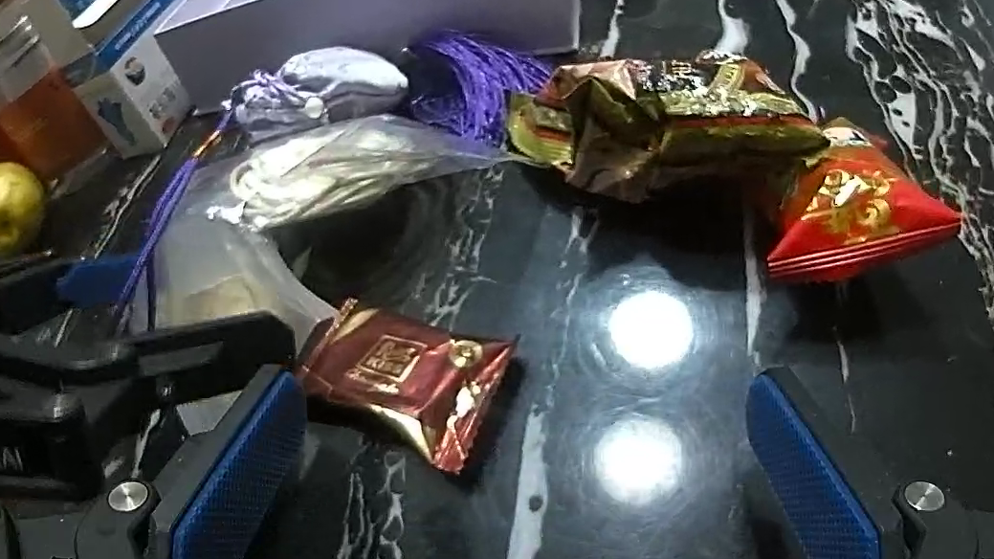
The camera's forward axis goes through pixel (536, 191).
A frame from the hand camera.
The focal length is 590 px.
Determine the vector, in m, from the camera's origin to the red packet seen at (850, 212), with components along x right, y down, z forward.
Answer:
(0.079, 0.002, 0.129)
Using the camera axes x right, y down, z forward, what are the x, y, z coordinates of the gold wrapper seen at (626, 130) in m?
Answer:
(0.028, -0.020, 0.165)
